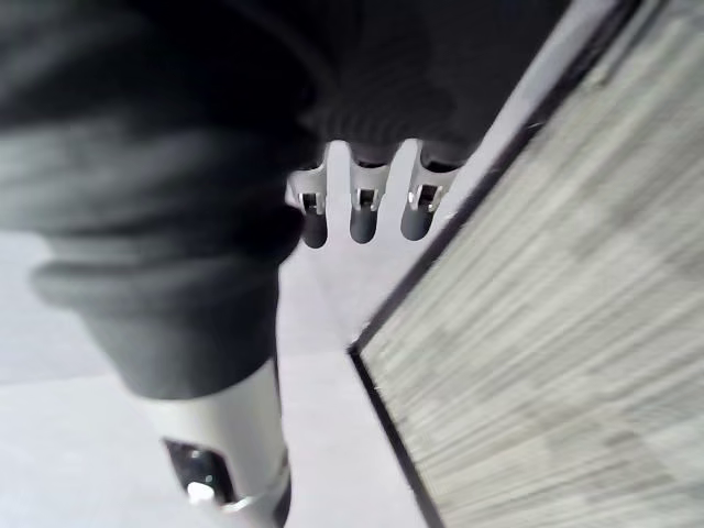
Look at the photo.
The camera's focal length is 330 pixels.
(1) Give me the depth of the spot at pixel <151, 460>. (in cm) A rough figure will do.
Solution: 68 centimetres from the camera.
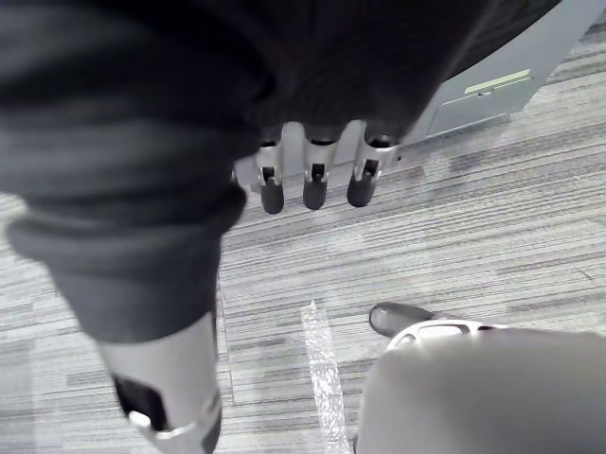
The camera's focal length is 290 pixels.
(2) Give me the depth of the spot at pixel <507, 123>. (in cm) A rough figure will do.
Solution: 58 centimetres from the camera.
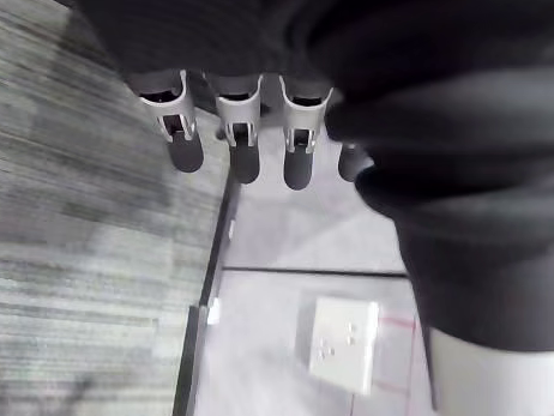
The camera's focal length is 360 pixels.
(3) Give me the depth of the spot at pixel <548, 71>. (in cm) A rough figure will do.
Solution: 4 centimetres from the camera.
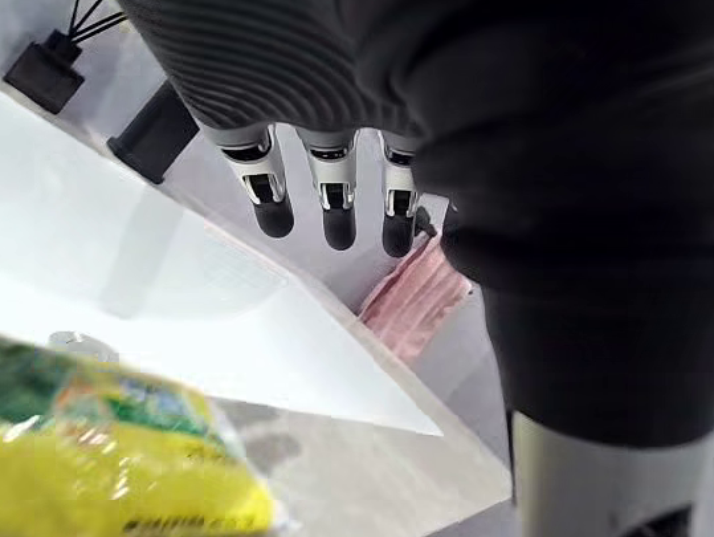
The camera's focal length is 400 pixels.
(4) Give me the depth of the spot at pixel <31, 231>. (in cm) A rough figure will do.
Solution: 30 centimetres from the camera.
